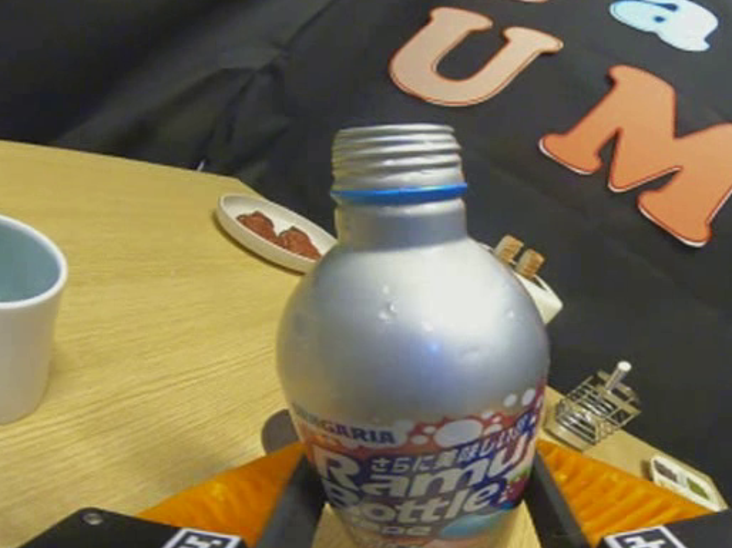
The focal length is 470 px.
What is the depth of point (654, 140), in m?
0.707
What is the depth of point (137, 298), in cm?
31.0
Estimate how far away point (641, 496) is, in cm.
10.0
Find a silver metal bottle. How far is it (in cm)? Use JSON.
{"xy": [410, 350], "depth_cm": 9.1}
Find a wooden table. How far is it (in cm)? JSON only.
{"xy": [157, 350], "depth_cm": 27.4}
